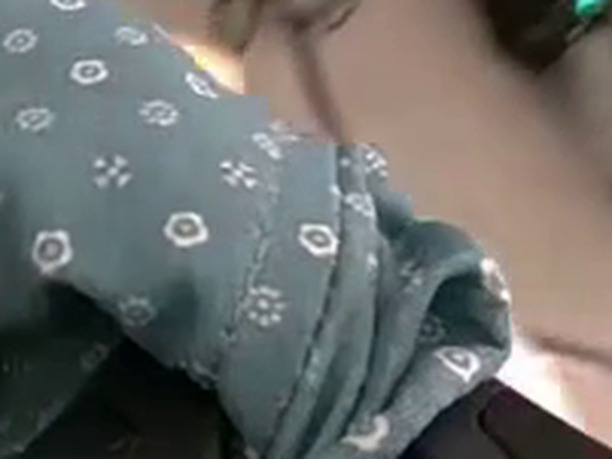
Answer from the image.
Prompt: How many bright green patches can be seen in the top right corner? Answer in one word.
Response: One

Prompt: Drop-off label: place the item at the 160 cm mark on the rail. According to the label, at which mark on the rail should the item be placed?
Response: The item should be placed at the 160 cm mark.

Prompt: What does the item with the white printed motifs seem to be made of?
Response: Fabric

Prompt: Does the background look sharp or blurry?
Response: It looks blurry

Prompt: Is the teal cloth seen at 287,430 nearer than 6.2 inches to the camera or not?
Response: yes

